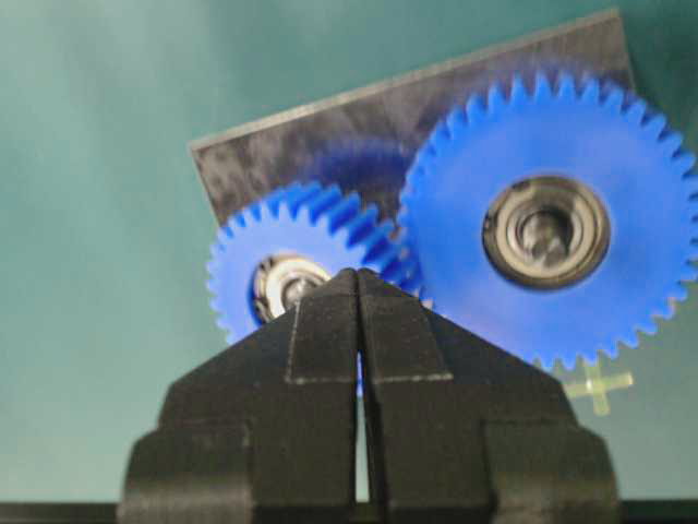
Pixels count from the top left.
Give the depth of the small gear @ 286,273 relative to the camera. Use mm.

199 millimetres.

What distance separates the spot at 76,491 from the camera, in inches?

13.7 inches.

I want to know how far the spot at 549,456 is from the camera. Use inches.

3.1 inches.

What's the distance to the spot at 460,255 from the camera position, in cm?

19.9 centimetres.

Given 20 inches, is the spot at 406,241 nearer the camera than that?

Yes.

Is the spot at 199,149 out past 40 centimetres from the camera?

No.

